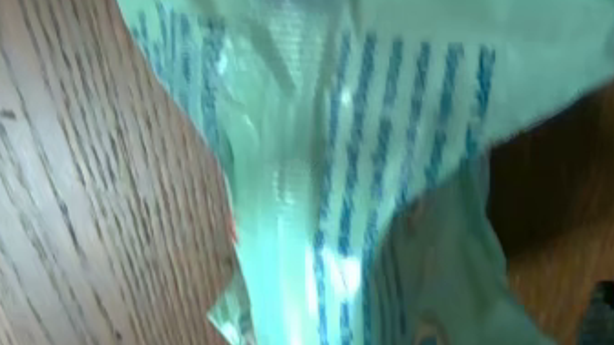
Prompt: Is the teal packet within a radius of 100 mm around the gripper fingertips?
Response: yes

